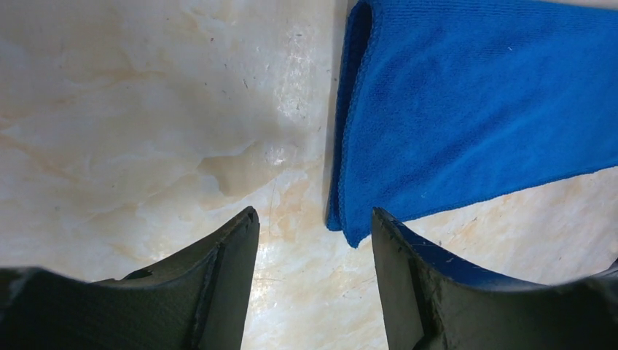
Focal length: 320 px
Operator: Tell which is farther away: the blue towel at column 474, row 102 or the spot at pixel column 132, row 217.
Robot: The blue towel at column 474, row 102
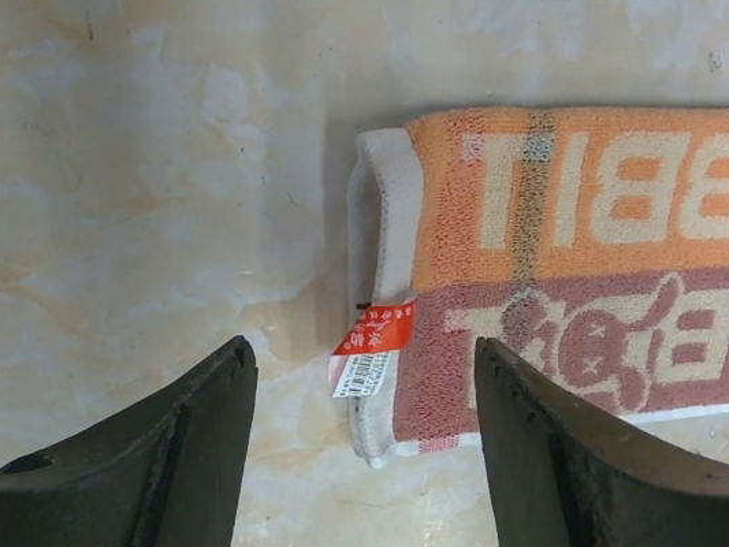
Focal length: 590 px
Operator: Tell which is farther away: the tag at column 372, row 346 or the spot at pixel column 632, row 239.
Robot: The spot at pixel column 632, row 239
